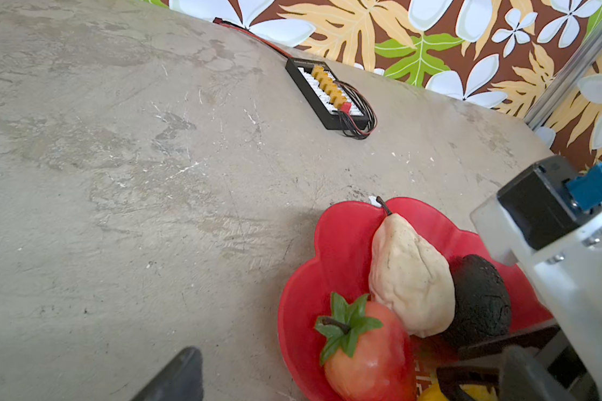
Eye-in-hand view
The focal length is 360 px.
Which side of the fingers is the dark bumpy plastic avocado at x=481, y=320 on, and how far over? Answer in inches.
Right 4.0 inches

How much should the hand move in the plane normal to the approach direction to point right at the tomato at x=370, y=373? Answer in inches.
Right 0.5 inches, then down 4.3 inches

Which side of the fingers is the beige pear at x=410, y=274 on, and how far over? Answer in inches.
Right 1.8 inches

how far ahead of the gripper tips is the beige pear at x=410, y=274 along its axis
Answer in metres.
~0.143 metres

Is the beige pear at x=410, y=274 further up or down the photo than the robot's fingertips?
Up

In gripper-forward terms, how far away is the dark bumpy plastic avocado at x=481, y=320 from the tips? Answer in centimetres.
~13.7 centimetres

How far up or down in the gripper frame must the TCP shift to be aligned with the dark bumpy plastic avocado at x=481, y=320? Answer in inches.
Down 5.4 inches

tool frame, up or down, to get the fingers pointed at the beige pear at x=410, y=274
Down

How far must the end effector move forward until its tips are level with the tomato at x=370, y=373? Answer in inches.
~3.0 inches

